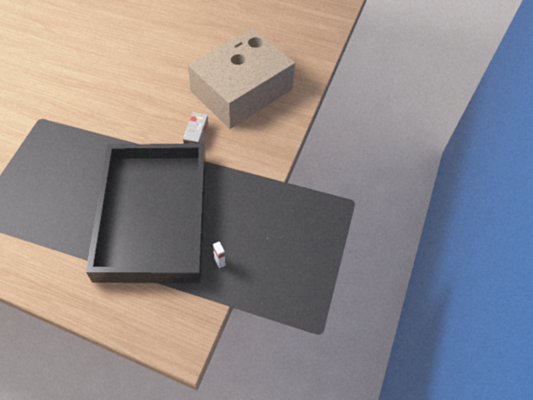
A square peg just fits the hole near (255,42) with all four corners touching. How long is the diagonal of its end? 1.1 inches
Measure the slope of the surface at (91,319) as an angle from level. 0°
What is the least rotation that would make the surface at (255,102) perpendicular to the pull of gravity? 90°
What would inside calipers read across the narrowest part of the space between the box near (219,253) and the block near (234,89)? 10.0 inches
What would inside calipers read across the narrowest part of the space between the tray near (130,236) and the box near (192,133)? 0.5 inches
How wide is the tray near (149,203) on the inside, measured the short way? 5.9 inches
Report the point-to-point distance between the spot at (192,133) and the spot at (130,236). 8.4 inches
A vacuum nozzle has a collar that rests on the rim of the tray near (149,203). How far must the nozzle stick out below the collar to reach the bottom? 1.2 inches
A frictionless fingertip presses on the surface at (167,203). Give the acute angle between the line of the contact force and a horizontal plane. 90°
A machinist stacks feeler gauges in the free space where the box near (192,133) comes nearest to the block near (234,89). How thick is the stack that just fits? 0.9 inches
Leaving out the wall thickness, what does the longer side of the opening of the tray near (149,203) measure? 8.6 inches
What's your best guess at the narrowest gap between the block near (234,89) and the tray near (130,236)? 3.0 inches
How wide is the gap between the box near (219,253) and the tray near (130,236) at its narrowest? 0.8 inches
